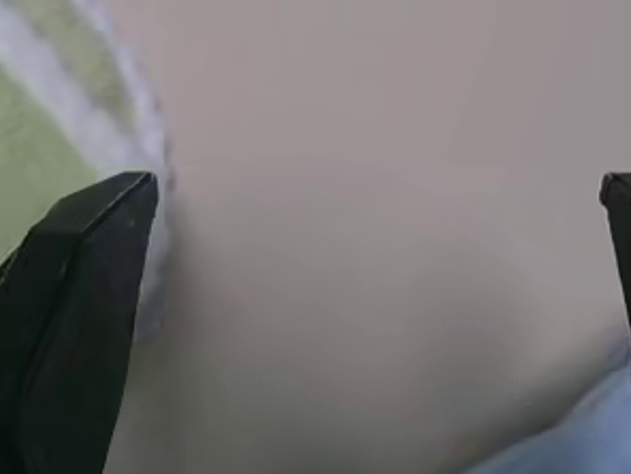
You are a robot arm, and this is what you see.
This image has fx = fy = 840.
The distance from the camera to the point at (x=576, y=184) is 27.9 cm.
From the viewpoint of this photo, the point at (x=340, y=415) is 22.3 cm away.
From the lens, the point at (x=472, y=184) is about 25.8 cm away.
